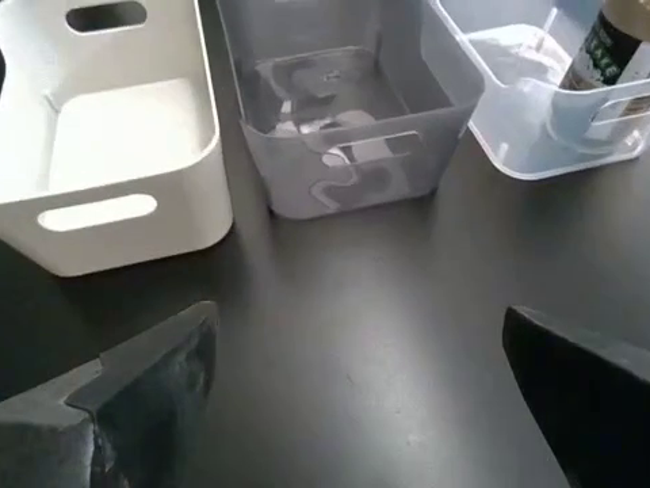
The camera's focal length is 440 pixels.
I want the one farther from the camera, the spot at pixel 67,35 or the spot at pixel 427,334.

the spot at pixel 67,35

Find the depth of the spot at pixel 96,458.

about 5.8 centimeters

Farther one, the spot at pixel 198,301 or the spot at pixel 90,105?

the spot at pixel 90,105

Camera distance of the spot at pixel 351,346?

about 25.2 centimeters

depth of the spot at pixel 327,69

about 38.7 centimeters

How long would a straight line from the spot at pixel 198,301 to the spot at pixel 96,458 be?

about 21.5 centimeters

